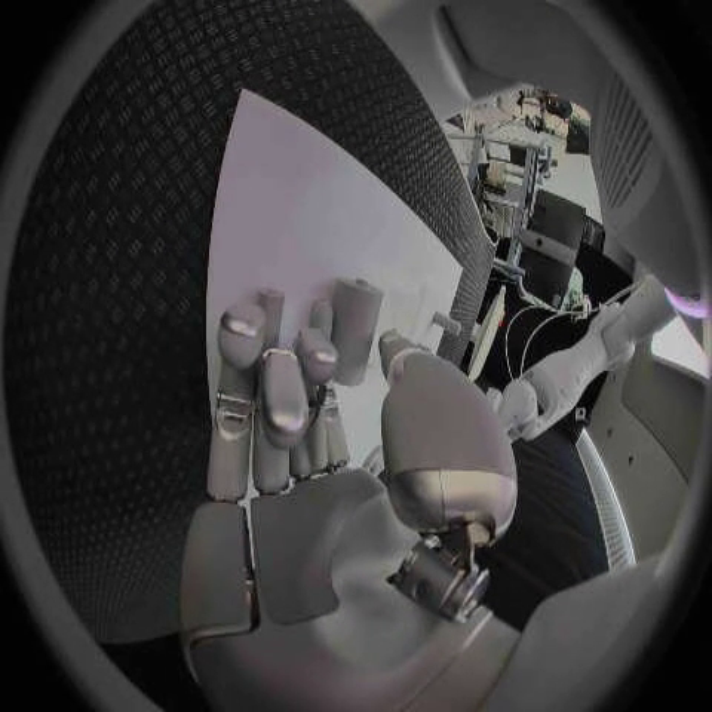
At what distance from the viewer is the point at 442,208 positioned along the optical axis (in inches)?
8.47

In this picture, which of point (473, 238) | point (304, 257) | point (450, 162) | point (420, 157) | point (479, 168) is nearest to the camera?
point (304, 257)

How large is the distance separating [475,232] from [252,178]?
41.8cm

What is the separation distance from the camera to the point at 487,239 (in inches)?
16.59

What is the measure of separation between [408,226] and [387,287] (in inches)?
2.13

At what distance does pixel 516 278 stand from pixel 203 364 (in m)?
1.348

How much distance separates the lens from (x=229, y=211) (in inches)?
3.00

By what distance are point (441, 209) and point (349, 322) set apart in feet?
0.638

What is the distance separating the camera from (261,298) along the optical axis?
0.099 m

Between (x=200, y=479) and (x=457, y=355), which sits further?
(x=457, y=355)

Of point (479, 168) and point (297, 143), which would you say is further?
point (479, 168)

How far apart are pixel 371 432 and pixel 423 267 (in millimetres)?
197

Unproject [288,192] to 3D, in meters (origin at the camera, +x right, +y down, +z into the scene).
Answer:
(-0.034, -0.072, 0.093)

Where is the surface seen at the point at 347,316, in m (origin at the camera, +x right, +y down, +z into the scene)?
(-0.002, -0.020, 0.129)

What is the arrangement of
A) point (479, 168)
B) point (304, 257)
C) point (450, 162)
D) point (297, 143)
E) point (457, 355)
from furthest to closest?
point (479, 168), point (457, 355), point (450, 162), point (304, 257), point (297, 143)

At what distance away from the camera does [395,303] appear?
0.200 m

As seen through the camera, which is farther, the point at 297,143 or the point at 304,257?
the point at 304,257

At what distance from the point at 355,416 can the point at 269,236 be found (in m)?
0.184

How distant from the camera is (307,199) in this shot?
10.2 centimetres

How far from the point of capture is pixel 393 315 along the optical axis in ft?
0.665

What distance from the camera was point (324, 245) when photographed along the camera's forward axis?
12.3cm

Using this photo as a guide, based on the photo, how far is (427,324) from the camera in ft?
0.923

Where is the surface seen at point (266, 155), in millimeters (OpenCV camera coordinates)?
(-43, -82, 76)
